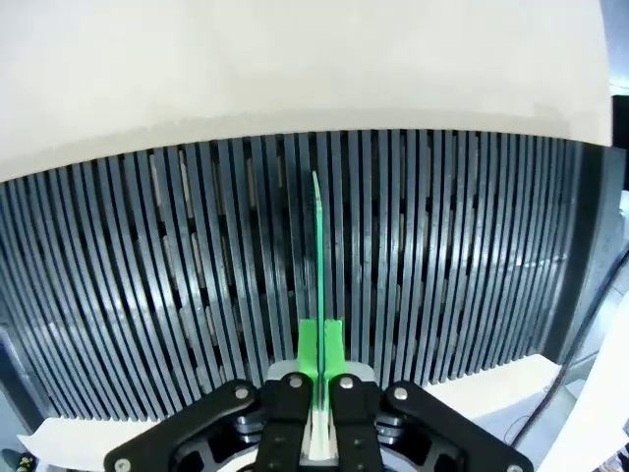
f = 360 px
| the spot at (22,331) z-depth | 16.8 centimetres |
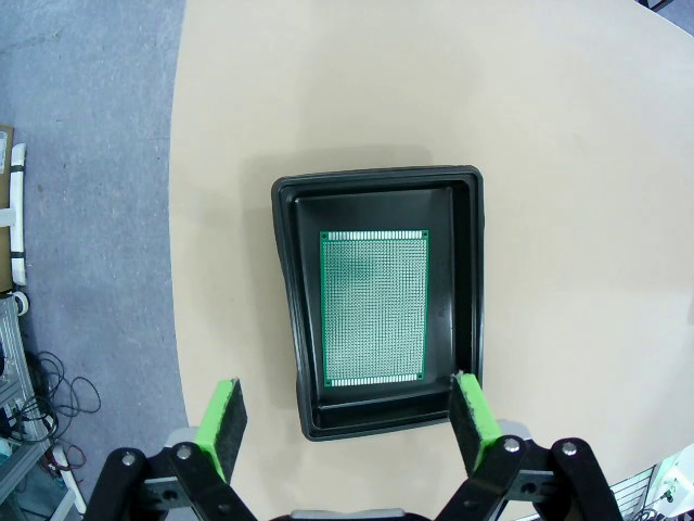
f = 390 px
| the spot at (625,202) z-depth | 30.1 centimetres |
